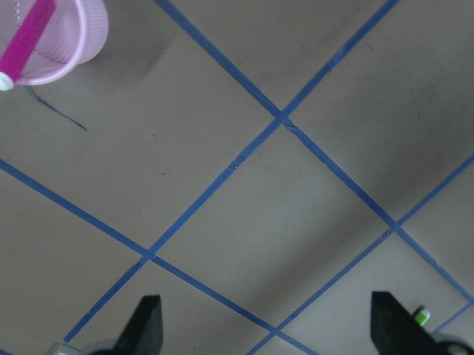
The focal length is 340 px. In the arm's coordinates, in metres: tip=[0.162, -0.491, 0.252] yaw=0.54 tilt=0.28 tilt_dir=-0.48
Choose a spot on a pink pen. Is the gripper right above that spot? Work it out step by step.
Pink pen: at (15, 57)
Going straight down, the gripper lands at: (215, 152)
Error right in the image ≈ -0.146 m
Error up in the image ≈ 0.110 m
Image right, in the arm's axes = (cos(yaw), sin(yaw)) = (cos(0.54), sin(0.54)) = (0.858, 0.514)
Image up, in the arm's axes = (-sin(yaw), cos(yaw)) = (-0.514, 0.858)
Move = error right · image right + error up · image up = -0.146 · (0.858, 0.514) + 0.110 · (-0.514, 0.858) = (-0.182, 0.019) m
Goal = tip + move = (0.162, -0.491) + (-0.182, 0.019) = (-0.020, -0.472) m
Length of the move = √((-0.182)² + 0.019²) = 0.183 m
Lined up (within 0.02 m)? 0.183 ≥ 0.02, so no
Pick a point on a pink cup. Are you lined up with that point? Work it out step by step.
Pink cup: at (61, 38)
Going straight down, the gripper lands at: (215, 152)
Error right in the image ≈ -0.141 m
Error up in the image ≈ 0.125 m
Image right, in the arm's axes = (cos(yaw), sin(yaw)) = (cos(0.54), sin(0.54)) = (0.858, 0.514)
Image up, in the arm's axes = (-sin(yaw), cos(yaw)) = (-0.514, 0.858)
Move = error right · image right + error up · image up = -0.141 · (0.858, 0.514) + 0.125 · (-0.514, 0.858) = (-0.185, 0.035) m
Goal = tip + move = (0.162, -0.491) + (-0.185, 0.035) = (-0.023, -0.456) m
Length of the move = √((-0.185)² + 0.035²) = 0.188 m
Lined up (within 0.02 m)? 0.188 ≥ 0.02, so no
